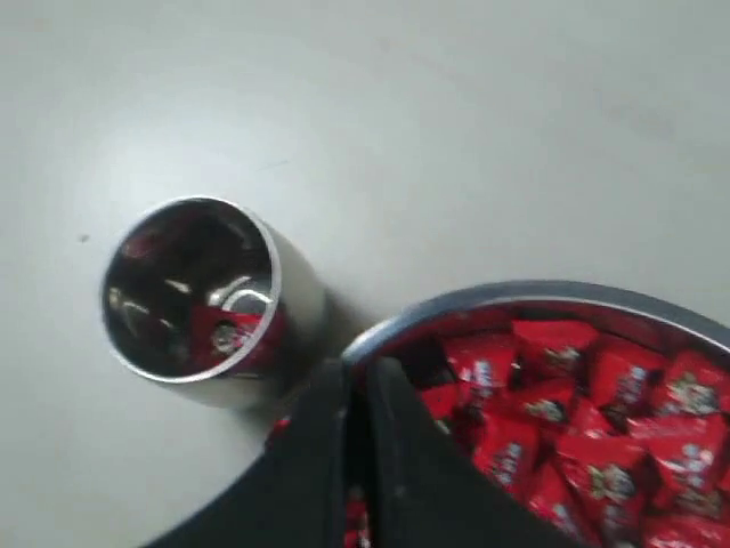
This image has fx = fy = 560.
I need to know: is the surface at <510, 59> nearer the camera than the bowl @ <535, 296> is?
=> No
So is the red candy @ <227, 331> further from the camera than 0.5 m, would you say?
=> No
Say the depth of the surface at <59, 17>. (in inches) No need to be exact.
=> Approximately 14 in
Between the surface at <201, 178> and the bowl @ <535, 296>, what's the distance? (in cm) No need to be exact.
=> Approximately 18 cm
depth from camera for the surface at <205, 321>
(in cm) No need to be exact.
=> Approximately 23 cm
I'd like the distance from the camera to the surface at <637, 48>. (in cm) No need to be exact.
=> Approximately 27 cm
